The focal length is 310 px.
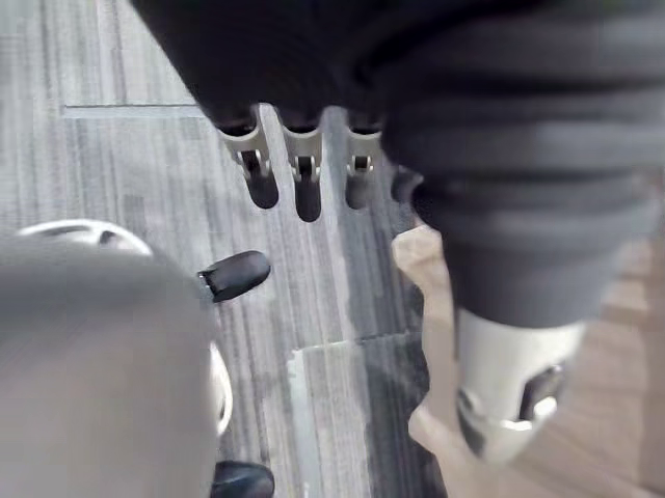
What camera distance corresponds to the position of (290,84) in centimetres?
7.4

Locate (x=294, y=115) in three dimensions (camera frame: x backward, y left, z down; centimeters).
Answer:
(-11.8, 1.7, -5.4)

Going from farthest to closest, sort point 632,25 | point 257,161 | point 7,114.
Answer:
1. point 7,114
2. point 257,161
3. point 632,25

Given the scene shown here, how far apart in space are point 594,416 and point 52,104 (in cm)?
81.3

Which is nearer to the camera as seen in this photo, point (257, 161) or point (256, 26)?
point (256, 26)

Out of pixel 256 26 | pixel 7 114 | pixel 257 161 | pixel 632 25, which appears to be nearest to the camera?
pixel 632 25

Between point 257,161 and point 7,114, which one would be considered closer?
point 257,161

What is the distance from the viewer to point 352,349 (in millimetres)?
633

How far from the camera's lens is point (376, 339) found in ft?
2.15

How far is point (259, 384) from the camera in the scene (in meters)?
0.57

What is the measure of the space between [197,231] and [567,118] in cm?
59.8

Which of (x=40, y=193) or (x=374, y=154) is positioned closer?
(x=374, y=154)

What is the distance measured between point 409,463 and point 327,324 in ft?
1.09

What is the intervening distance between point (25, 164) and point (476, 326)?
70.2 centimetres

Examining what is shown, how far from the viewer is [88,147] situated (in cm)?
53.0

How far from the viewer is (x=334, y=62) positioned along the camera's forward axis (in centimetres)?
6.1

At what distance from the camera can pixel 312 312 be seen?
2.026 feet

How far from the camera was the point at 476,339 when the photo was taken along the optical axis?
0.07 m

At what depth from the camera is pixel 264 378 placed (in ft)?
1.88

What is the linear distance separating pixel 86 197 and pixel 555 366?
2.165 ft

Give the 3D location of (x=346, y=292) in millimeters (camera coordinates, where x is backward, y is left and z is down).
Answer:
(-646, -12, 69)

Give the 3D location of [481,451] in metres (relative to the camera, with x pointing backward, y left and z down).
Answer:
(-0.088, -0.039, 0.054)
